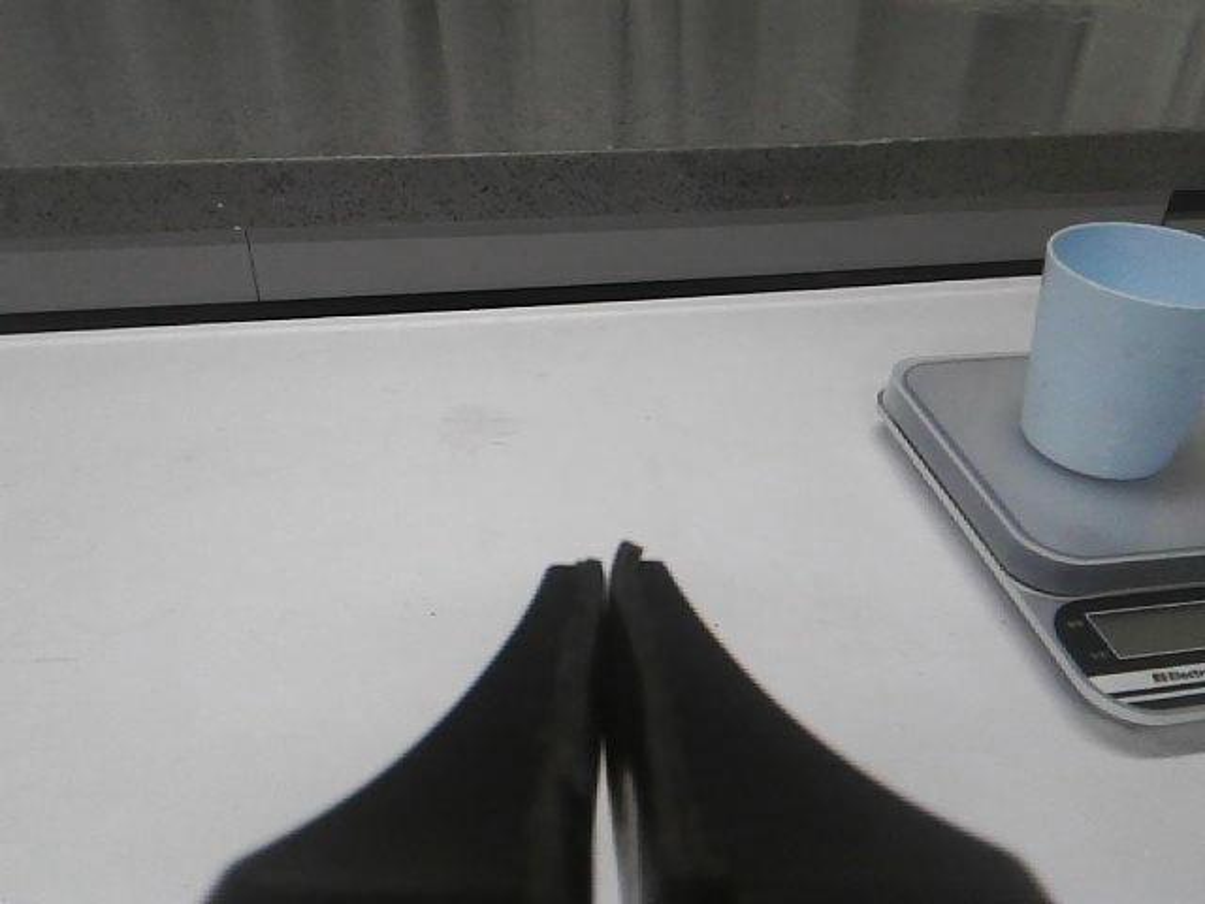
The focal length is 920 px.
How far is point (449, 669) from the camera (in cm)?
32.9
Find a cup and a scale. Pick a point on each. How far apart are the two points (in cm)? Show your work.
Cup: at (1115, 381), depth ≈ 34.0 cm
Scale: at (1098, 560), depth ≈ 33.3 cm
Gap in the image plane ≈ 6.5 cm
Depth gap = 34.0 − 33.3 = 0.7 cm
Total distance = √(gap in the image plane² + depth gap²) = √(6.5² + 0.7²) = 6.5 cm
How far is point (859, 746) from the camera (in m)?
0.30
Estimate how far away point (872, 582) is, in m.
0.37
